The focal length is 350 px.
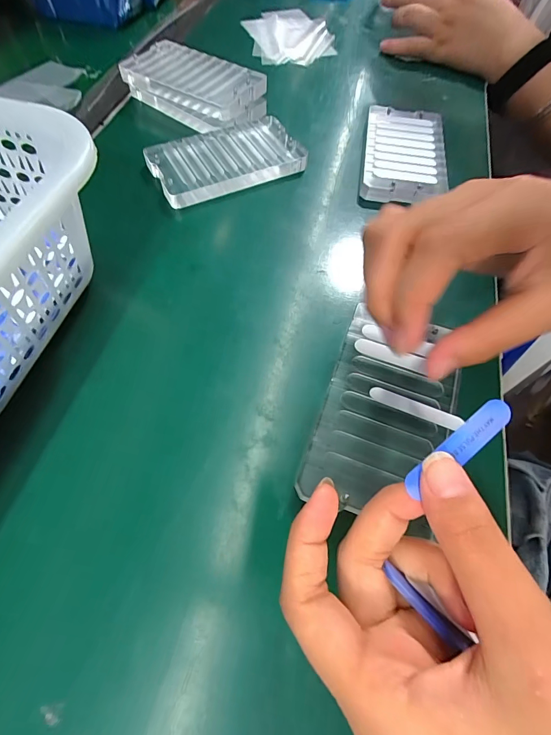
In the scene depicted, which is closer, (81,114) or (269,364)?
(269,364)

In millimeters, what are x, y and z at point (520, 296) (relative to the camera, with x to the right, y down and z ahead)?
(103, -30, 146)

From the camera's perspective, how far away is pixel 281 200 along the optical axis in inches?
11.18

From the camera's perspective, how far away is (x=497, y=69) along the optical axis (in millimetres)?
381

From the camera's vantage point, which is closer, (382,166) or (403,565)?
(403,565)

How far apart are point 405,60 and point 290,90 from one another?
155mm

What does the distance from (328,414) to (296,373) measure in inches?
1.38

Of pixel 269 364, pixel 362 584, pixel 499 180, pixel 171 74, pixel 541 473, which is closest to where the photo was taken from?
pixel 362 584

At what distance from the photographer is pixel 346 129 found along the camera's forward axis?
0.330 m

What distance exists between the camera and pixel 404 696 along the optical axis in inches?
3.67

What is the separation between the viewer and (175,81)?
309 millimetres

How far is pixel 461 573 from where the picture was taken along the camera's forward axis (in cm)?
10.4

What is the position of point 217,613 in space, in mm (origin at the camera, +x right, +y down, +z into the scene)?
(-25, 108, 153)

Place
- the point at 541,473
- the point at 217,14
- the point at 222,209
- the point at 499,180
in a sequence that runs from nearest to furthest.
the point at 499,180 → the point at 222,209 → the point at 541,473 → the point at 217,14

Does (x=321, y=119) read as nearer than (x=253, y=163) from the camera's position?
No

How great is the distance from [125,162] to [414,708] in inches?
14.80

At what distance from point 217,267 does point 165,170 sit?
0.104 m

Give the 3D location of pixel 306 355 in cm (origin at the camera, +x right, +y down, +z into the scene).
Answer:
(1.9, -0.7, 21.5)

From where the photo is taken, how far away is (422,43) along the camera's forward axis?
15.00 inches

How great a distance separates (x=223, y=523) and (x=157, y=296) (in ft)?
0.497

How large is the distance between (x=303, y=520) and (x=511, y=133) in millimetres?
508

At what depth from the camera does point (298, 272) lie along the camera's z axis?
9.81 inches

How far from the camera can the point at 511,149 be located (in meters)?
0.434
